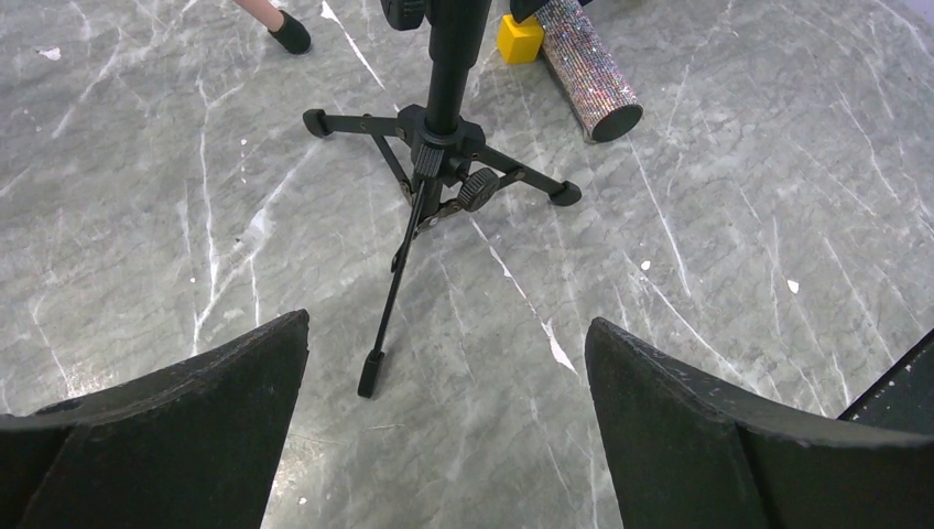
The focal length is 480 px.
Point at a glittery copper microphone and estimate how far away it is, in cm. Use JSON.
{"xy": [582, 65], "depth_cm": 33.1}
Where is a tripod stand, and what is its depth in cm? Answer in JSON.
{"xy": [445, 140], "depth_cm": 20.8}
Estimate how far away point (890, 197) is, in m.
0.37
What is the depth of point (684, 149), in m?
0.36
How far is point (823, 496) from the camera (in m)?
0.05
